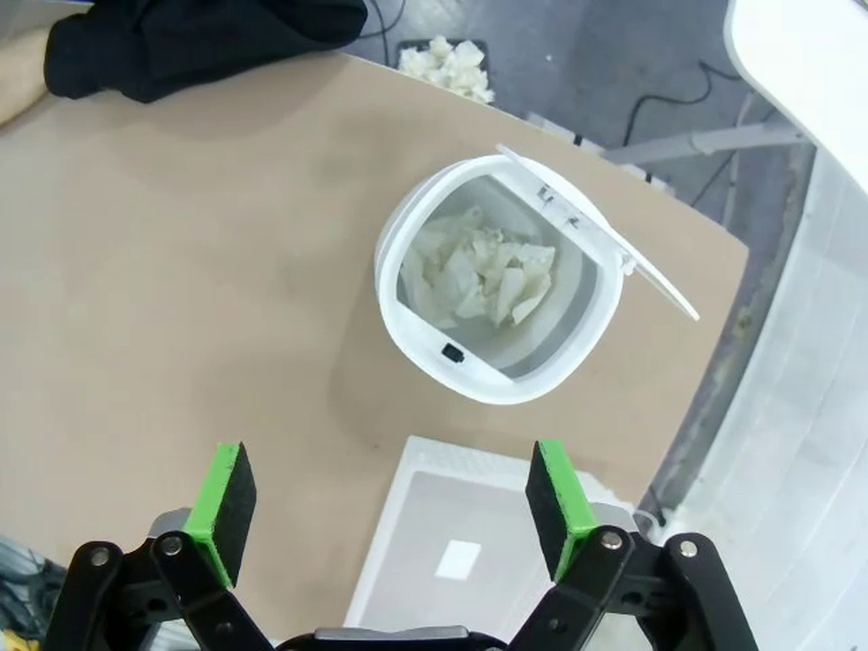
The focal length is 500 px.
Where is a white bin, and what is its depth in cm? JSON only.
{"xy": [502, 379], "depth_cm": 28.9}
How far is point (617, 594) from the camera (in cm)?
9.0
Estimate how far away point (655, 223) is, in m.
0.412
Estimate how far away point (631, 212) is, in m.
0.405
